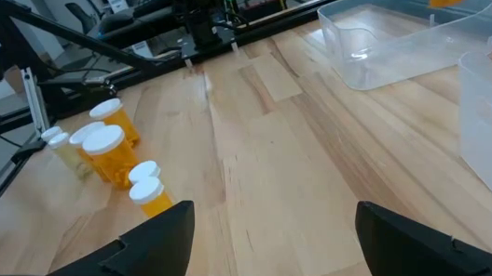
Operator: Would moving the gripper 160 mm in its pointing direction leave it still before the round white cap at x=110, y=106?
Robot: yes
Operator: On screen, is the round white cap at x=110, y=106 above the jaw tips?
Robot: yes
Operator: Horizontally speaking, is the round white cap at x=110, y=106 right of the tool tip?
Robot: no
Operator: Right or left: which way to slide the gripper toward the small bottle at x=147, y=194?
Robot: left
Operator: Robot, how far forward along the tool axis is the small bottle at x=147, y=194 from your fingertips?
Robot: 0.118 m
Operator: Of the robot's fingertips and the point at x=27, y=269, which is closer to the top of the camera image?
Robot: the robot's fingertips
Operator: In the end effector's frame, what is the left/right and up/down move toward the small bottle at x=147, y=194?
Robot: left: 0.093 m, then down: 0.053 m
